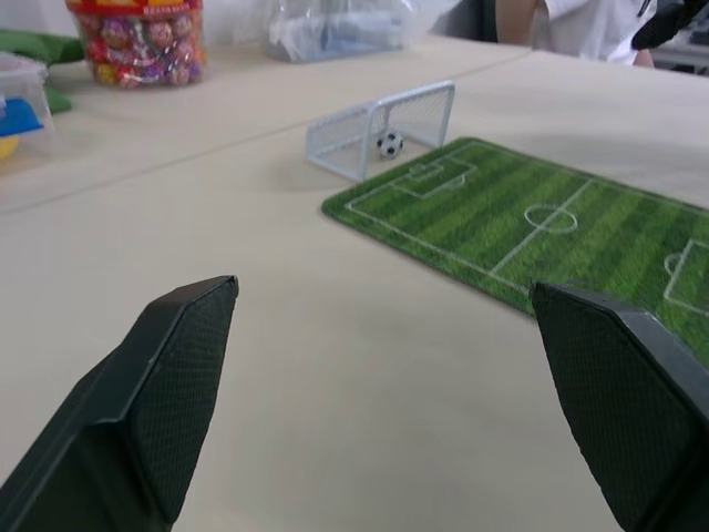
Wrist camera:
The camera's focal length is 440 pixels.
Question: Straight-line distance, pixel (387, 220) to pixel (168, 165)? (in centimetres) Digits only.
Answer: 18.3

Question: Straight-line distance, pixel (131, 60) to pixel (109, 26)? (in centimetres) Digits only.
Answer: 3.8

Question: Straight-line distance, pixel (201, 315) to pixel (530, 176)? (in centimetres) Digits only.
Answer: 31.2

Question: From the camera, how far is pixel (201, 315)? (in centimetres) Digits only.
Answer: 8.0

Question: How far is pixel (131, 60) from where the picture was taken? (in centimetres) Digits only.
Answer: 50.5

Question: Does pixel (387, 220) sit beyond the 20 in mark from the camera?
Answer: No

